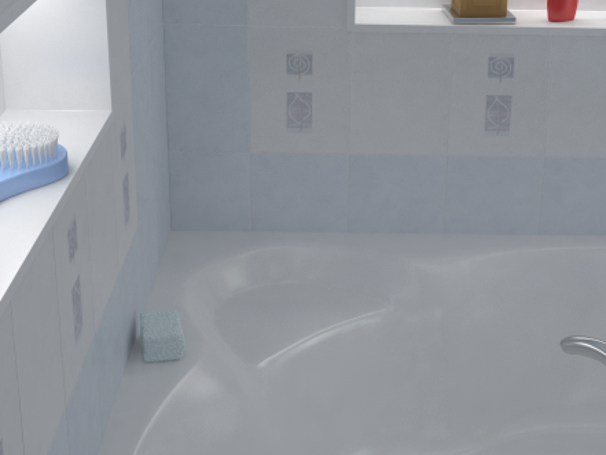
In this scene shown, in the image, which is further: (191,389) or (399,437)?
(399,437)

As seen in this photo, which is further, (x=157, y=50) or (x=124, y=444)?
(x=157, y=50)

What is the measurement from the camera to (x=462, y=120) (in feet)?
10.1

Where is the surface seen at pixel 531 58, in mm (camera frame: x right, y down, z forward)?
(572, -424, 3021)

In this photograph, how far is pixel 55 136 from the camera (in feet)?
6.46

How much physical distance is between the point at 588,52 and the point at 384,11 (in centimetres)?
53

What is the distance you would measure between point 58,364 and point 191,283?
3.43 feet

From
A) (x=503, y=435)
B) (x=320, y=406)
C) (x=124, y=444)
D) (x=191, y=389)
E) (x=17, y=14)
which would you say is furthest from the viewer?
(x=503, y=435)

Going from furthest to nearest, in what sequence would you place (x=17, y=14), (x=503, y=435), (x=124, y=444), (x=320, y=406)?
1. (x=503, y=435)
2. (x=320, y=406)
3. (x=124, y=444)
4. (x=17, y=14)

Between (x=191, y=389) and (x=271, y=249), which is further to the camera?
(x=271, y=249)

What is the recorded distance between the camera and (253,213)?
320 cm

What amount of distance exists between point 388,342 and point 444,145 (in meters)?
0.53

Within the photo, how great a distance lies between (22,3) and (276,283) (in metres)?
1.58

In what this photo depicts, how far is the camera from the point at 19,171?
190 centimetres

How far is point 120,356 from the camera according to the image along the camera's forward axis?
2.47 m

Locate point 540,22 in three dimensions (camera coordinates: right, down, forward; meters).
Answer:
(0.60, -0.52, 3.03)

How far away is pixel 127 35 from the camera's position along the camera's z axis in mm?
2489

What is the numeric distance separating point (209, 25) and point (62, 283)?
1.24m

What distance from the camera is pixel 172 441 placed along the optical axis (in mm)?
2379

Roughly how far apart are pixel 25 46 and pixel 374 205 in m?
1.19

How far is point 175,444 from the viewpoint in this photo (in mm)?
2383

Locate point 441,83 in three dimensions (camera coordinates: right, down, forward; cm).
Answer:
(35, -36, 305)

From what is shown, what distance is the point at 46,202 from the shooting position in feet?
6.12
